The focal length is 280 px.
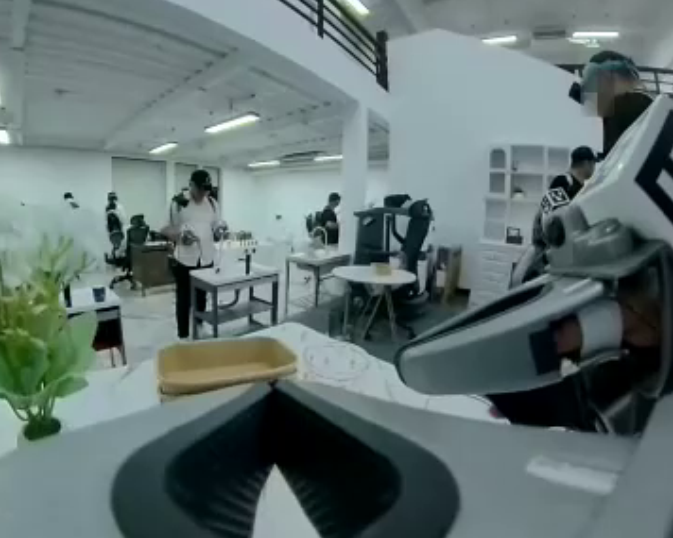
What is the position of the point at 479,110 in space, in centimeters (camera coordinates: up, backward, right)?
(195.2, -331.9, 190.7)

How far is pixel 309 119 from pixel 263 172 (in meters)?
1.680

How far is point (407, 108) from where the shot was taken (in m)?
3.762

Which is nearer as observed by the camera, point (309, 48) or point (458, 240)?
point (309, 48)

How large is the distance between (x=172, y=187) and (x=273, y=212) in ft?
6.685

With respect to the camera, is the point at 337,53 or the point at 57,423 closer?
the point at 57,423

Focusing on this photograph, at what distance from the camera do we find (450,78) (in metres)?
3.389

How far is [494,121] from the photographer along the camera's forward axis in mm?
3258

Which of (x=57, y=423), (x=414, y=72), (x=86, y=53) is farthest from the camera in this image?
(x=414, y=72)

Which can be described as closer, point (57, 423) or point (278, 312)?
point (57, 423)

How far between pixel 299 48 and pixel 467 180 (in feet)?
8.368

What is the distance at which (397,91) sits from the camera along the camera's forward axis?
148.61 inches

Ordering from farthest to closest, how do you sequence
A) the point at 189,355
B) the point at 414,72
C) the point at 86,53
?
the point at 414,72
the point at 86,53
the point at 189,355

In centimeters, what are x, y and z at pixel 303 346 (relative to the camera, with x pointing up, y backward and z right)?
(-16.6, -60.2, -6.6)

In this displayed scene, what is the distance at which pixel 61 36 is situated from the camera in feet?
4.157

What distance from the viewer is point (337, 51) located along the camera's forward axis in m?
2.737

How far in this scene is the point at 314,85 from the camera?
2.769m

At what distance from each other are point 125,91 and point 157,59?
3.364 feet

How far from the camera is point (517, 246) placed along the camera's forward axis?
317.3 cm

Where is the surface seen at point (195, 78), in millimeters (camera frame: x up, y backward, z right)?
(2201, -2572, -1513)

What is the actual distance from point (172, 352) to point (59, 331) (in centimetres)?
21.4

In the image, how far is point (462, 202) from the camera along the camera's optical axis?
11.900 ft

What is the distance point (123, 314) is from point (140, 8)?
308.6 centimetres
